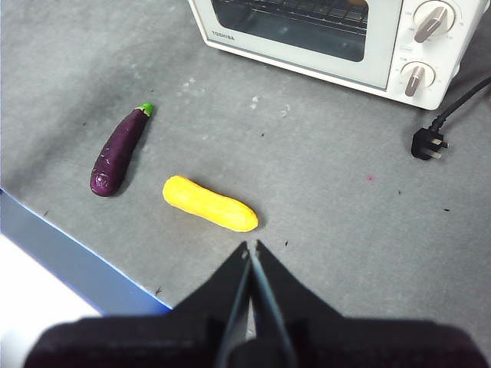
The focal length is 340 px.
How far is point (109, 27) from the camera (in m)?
0.674
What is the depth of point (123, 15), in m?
0.685
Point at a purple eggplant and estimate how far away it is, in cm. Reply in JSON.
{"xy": [111, 164], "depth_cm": 47.2}
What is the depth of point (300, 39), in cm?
45.2
